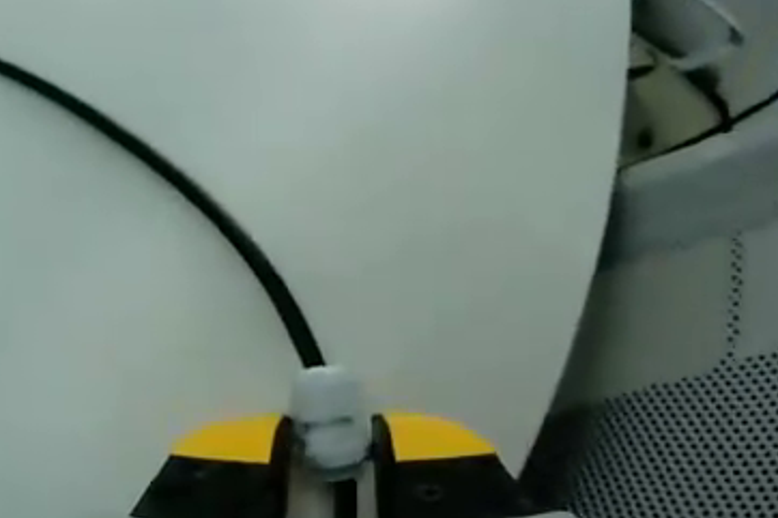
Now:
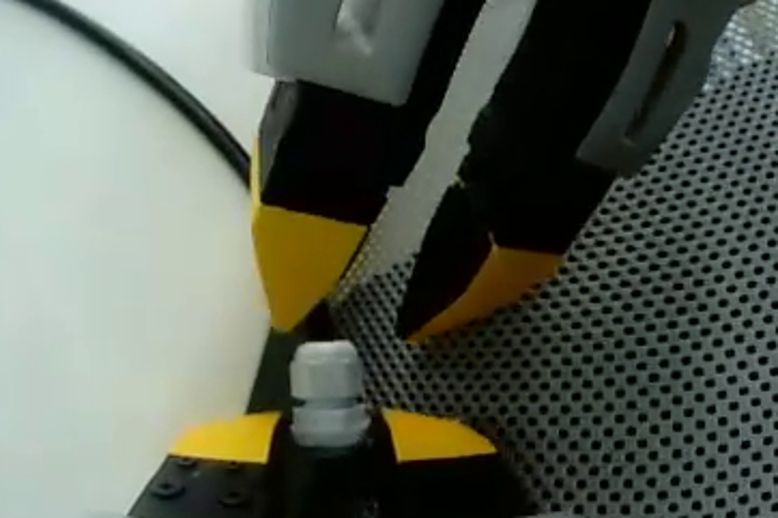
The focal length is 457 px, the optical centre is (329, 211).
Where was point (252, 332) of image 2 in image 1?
out of view
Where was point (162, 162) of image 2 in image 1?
hidden
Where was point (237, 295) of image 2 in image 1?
out of view
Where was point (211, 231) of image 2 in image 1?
hidden
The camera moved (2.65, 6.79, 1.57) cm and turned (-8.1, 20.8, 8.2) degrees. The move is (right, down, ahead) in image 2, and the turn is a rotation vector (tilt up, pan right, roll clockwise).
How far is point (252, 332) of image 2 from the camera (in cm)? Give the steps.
Match in image 1: out of view, so can't triangulate
Estimated depth: about 11.6 cm
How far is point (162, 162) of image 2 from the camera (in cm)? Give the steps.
Match in image 1: hidden, so can't triangulate
Estimated depth: about 12.2 cm
